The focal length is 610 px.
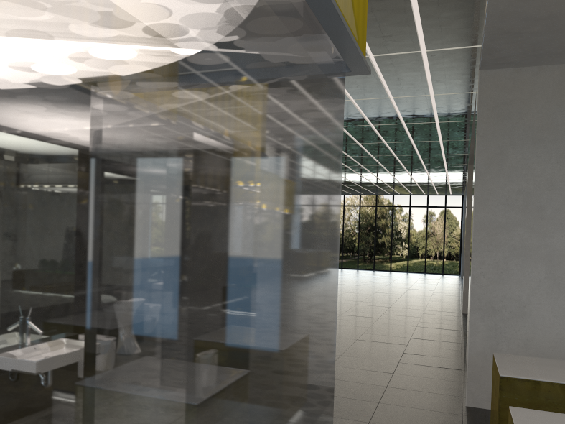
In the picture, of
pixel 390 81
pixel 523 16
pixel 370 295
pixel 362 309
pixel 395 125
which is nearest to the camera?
pixel 523 16

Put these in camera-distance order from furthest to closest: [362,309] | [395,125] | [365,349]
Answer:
[362,309] > [395,125] > [365,349]

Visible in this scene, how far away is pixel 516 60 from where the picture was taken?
1017 cm

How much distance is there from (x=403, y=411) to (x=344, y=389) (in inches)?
51.1

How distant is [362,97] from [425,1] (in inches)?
237

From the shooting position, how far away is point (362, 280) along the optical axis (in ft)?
126

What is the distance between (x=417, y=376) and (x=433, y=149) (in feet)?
43.1

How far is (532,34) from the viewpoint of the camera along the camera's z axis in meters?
8.96

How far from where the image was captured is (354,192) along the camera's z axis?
157 ft

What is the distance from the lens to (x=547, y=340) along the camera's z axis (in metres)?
10.3

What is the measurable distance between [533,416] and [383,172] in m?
27.1

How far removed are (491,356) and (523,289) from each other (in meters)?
1.15

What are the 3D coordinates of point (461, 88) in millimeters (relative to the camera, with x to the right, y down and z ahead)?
(3745, -2610, 14396)

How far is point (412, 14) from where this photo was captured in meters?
9.59

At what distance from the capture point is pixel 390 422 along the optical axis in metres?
9.21

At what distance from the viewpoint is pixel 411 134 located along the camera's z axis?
20.7 metres

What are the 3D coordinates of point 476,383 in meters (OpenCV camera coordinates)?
(3.01, 2.75, 10.53)

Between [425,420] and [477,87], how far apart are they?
579cm

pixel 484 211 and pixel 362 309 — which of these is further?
pixel 362 309

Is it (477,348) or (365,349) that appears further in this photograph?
(365,349)

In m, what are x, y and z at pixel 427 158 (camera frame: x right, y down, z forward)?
(5.71, -2.12, 26.77)

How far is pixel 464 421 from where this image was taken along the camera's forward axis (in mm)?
9637
